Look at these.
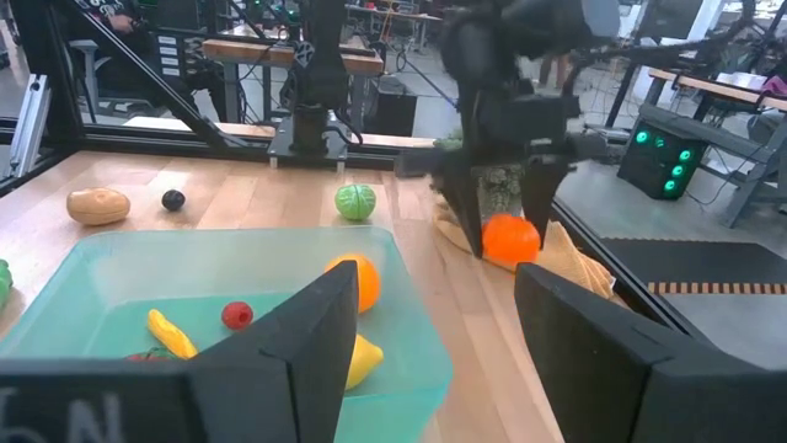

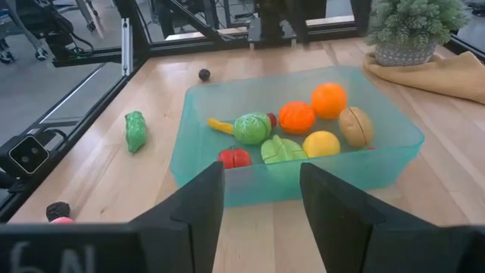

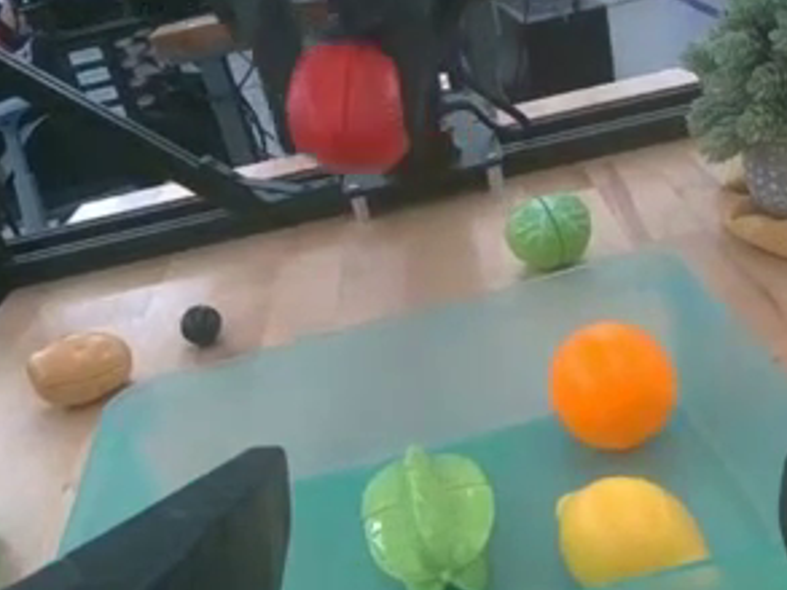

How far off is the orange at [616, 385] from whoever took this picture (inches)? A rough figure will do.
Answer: 14 in.
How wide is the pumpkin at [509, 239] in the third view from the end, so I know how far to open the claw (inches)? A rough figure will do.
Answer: 2 in.
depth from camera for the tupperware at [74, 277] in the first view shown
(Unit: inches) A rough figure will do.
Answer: 11 in.
